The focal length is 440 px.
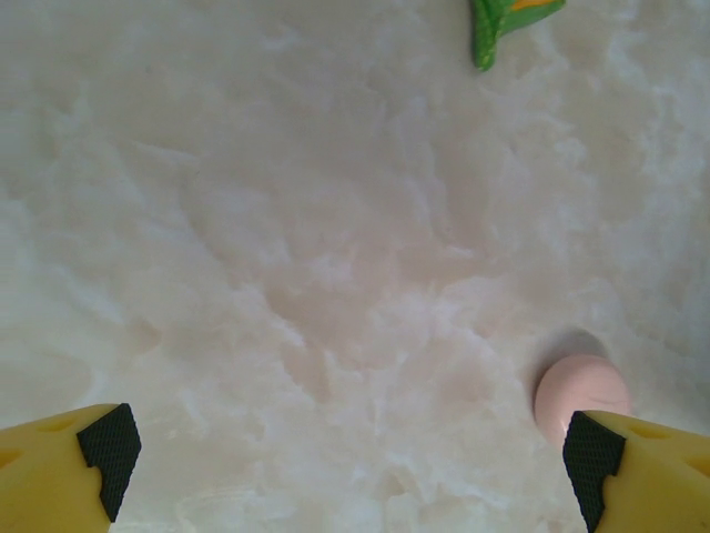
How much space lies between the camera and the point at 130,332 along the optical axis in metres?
0.156

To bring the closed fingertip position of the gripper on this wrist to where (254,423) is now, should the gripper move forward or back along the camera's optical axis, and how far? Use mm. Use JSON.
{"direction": "forward", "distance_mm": 77}

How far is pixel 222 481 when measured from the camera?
16.6cm

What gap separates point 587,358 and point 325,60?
0.185 metres

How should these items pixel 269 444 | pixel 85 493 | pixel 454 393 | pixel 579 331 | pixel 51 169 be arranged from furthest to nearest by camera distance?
pixel 579 331, pixel 454 393, pixel 269 444, pixel 51 169, pixel 85 493

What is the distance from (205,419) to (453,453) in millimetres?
111

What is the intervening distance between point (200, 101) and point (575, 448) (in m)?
0.163

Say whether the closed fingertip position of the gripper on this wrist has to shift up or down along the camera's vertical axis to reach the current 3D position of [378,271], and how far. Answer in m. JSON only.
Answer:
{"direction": "up", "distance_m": 0.034}

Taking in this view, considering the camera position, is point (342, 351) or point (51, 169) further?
point (342, 351)

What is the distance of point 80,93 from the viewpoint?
0.498 ft

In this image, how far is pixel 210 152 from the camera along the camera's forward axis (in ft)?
0.544

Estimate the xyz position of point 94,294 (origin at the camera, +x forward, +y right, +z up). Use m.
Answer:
(0.153, -0.089, -0.009)

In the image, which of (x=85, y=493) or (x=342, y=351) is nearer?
(x=85, y=493)

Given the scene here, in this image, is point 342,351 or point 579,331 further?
point 579,331

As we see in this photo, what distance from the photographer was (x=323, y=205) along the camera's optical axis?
0.180 meters

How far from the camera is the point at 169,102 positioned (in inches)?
6.35

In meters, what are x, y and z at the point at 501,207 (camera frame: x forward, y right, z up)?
(0.209, 0.074, 0.030)

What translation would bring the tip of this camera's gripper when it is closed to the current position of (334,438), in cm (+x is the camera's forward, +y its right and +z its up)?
(8.7, -0.6, -3.5)

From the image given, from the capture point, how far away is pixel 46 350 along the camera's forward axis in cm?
14.8

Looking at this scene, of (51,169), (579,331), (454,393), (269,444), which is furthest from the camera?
(579,331)

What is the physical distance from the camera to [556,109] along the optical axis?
221 mm

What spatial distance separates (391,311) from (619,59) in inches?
7.51

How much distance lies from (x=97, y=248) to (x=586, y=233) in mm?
226

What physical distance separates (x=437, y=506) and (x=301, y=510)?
6.4 cm

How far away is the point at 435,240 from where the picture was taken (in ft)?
0.647

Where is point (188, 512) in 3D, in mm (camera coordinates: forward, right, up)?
(162, -60, -91)

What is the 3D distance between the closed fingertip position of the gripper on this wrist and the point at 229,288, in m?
0.092
